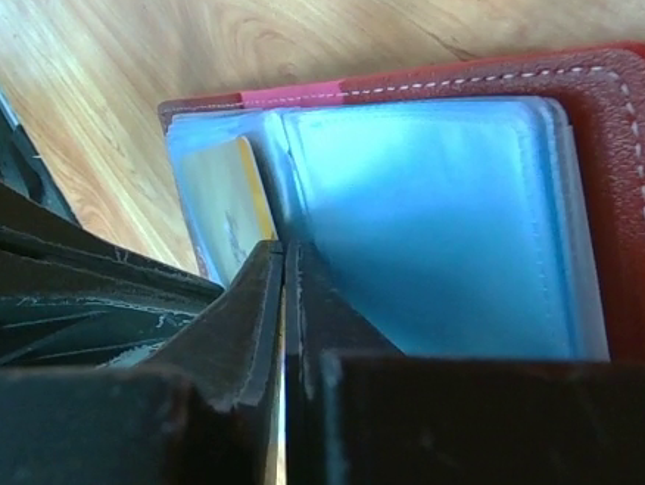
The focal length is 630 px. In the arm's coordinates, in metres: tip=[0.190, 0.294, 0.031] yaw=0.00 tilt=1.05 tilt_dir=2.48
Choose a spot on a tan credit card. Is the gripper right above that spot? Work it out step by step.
Tan credit card: at (221, 183)
Going straight down, the gripper lands at: (327, 235)
Gap right in the image ≈ -0.024 m
Gap up in the image ≈ 0.011 m
Image right, in the arm's axes = (cos(yaw), sin(yaw)) = (cos(0.00), sin(0.00)) = (1.000, 0.000)
Image up, in the arm's axes = (-sin(yaw), cos(yaw)) = (0.000, 1.000)
Move = gap right × image right + gap up × image up = -0.024 × (1.000, 0.000) + 0.011 × (0.000, 1.000) = (-0.024, 0.011) m
Target = tip + move = (0.190, 0.294) + (-0.024, 0.011) = (0.166, 0.305) m
Length of the move = √((-0.024)² + 0.011²) = 0.026 m
Lined up (within 0.02 m)? 0.026 ≥ 0.02, so no
